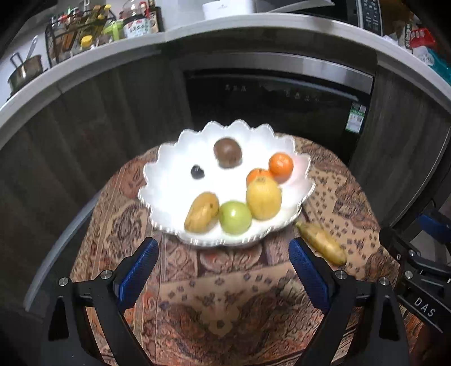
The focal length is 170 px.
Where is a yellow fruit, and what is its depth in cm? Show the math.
Pixel: (263, 193)
Edge pixels: (263, 176), (263, 220)
Size in pixels = 220 - 176 = 44 px
Physical size ≈ 6.4 cm
Depth = focal length * physical size / size in pixels = 170 * 6.4 / 44 = 24.7 cm
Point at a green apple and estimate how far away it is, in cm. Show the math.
Pixel: (235, 216)
Edge pixels: (235, 201), (235, 234)
Size in pixels = 234 - 201 = 33 px
Physical size ≈ 4.7 cm
Depth = focal length * physical size / size in pixels = 170 * 4.7 / 33 = 24.2 cm
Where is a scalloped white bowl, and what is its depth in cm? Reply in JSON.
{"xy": [171, 189], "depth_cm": 30.8}
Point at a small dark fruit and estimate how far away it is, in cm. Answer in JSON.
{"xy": [198, 173], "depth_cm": 33.3}
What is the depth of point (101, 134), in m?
0.380
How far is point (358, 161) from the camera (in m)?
0.409
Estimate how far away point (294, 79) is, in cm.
36.3
